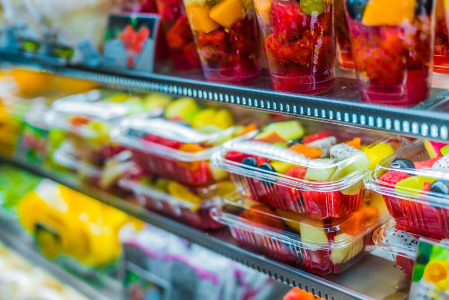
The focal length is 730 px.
Check whether the distance from the camera to the orange fruit piece at x=359, y=220 is below 1000 mm.
[A] Yes
[B] No
[A] Yes
What distance is the point at x=308, y=15 from the camera at?
[A] 1356 mm
[B] 2147 mm
[C] 541 mm
[D] 856 mm
[C] 541 mm
Is the point at x=423, y=19 at less than 880 mm from the camera?
[A] No
[B] Yes
[B] Yes
what is distance of the clear plastic tray at x=304, y=188 to the camera
[A] 2756 mm
[B] 1302 mm
[C] 615 mm
[C] 615 mm
So is the point at x=100, y=235 further from the camera than 500 mm, would you say?
[A] Yes
[B] No
[A] Yes
Camera-to-hinged plastic lid at x=301, y=224 range?
[A] 642 mm
[B] 322 mm
[A] 642 mm
From the orange fruit piece at x=359, y=220, how far is the clear plastic tray at x=304, y=188?
[A] 37 mm
[B] 60 mm
[B] 60 mm
